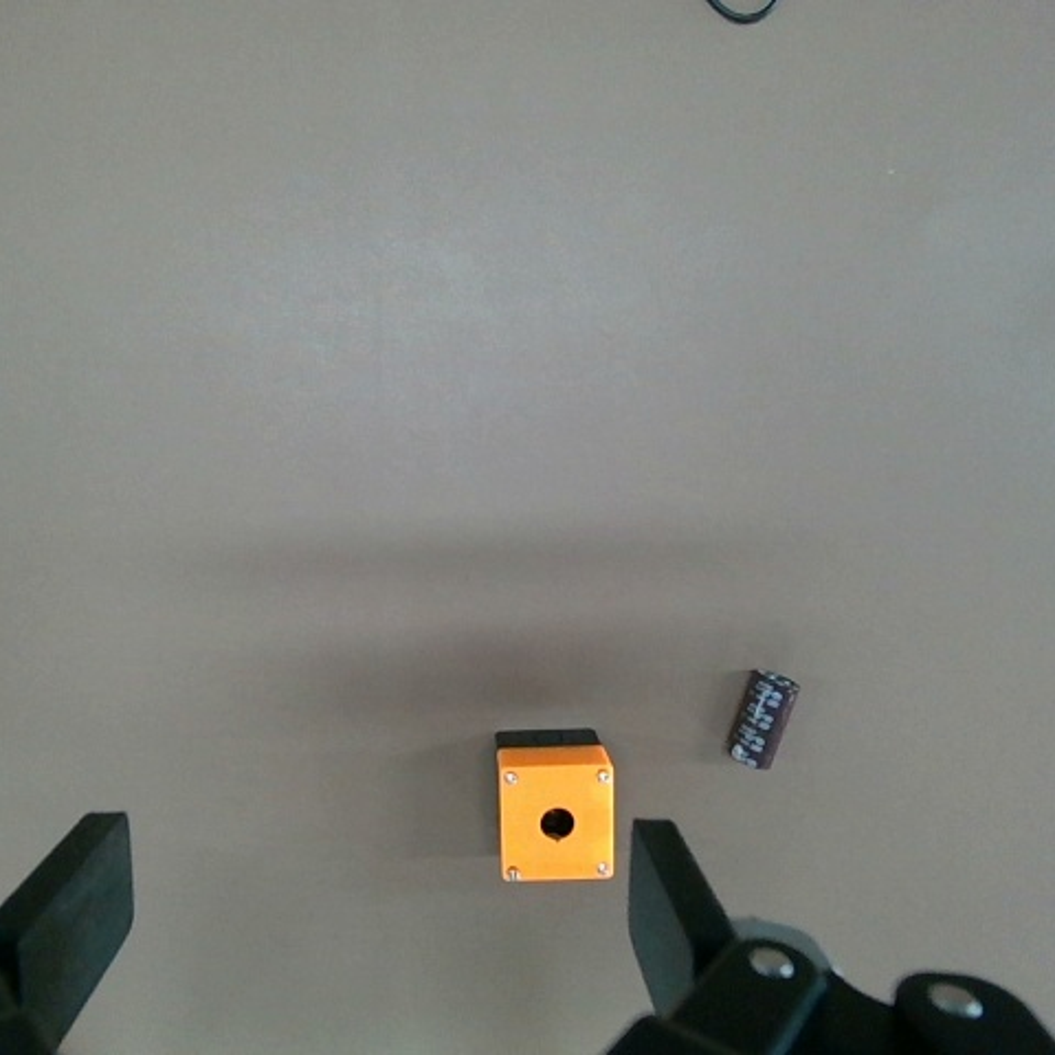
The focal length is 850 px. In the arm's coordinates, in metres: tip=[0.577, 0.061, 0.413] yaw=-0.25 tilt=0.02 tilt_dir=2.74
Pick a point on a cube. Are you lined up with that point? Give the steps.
Cube: pixel (557, 812)
Where the gripper would land: (432, 549)
Offset right in the picture ~ 0.081 m
Offset up in the picture ~ -0.171 m
Picture right, in the arm's axes = (cos(yaw), sin(yaw)) = (cos(-0.25), sin(-0.25)) = (0.969, -0.247)
Picture up, in the arm's axes = (-sin(yaw), cos(yaw)) = (0.247, 0.969)
Move = offset right * picture right + offset up * picture up = 0.081 * (0.969, -0.247) + (-0.171) * (0.247, 0.969) = (0.036, -0.186) m
New position = tip + move = (0.577, 0.061) + (0.036, -0.186) = (0.613, -0.125) m
Distance to move = sqrt(0.036**2 + (-0.186)**2) = 0.189 m
Lined up (within 0.02 m)? 0.189 >= 0.02, so no
